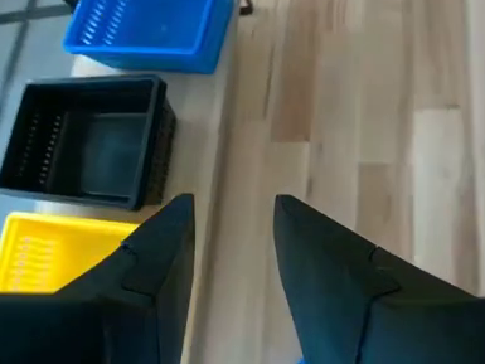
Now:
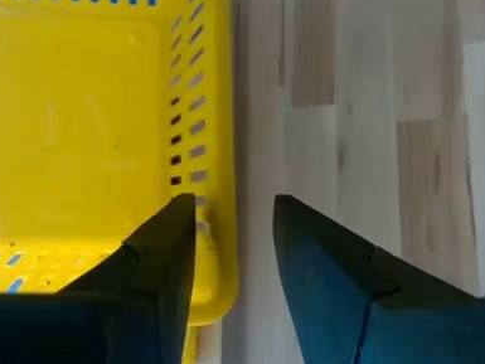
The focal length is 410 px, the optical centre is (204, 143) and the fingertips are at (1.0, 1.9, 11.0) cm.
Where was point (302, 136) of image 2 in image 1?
[278, 166]
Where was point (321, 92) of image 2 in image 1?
[299, 130]
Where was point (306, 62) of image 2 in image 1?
[288, 103]
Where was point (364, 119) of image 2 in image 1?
[332, 157]
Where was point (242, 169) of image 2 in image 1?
[219, 189]
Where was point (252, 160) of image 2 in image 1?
[229, 182]
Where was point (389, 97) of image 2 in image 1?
[355, 142]
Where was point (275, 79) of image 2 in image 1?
[258, 114]
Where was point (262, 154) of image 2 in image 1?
[239, 177]
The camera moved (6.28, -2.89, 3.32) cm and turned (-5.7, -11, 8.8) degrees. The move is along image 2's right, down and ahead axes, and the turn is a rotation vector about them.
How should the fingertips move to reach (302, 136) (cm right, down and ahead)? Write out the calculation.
Match in image 1: (278, 166)
Lens distortion: small
With the camera's turn undone = (278, 166) rotated by (5.7, 11, -8.8) degrees = (363, 107)
Parallax in x = 363 - 302 = 61 px
Pixels from centre = 363 - 204 = 159 px
Depth = (focal length * move right - pixels from centre * move ahead) / parallax = (410 * 6.28 - 159 * 3.32) / 61 = (2574.8 - 527.88) / 61 = 2046.92 / 61 = 33.6 cm
Right of the camera = (x - centre x) * depth / focal length = (302 - 204) * 33.6 / 410 = 8.0 cm
Down from the camera = (y - centre y) * depth / focal length = (136 - 143) * 33.6 / 410 = -0.6 cm
From the fingertips = (right, down, depth) - fingertips = (8.0, -0.6, 33.6) - (1.0, 1.9, 11.0) = (7.0, -2.5, 22.6) cm
Would the fingertips close on that exact spot? no
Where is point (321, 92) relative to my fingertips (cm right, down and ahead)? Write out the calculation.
Match in image 1: (299, 130)
Lens distortion: small
With the camera's turn undone = (299, 130) rotated by (5.7, 11, -8.8) degrees = (381, 65)
Parallax in x = 381 - 321 = 60 px
Pixels from centre = 381 - 204 = 177 px
Depth = (focal length * move right - pixels from centre * move ahead) / parallax = (410 * 6.28 - 177 * 3.32) / 60 = (2574.8 - 587.64) / 60 = 1987.16 / 60 = 33.1 cm
Right of the camera = (x - centre x) * depth / focal length = (321 - 204) * 33.1 / 410 = 9.4 cm
Down from the camera = (y - centre y) * depth / focal length = (92 - 143) * 33.1 / 410 = -4.1 cm
From the fingertips = (right, down, depth) - fingertips = (9.4, -4.1, 33.1) - (1.0, 1.9, 11.0) = (8.4, -6.0, 22.1) cm
Would the fingertips close on that exact spot? no
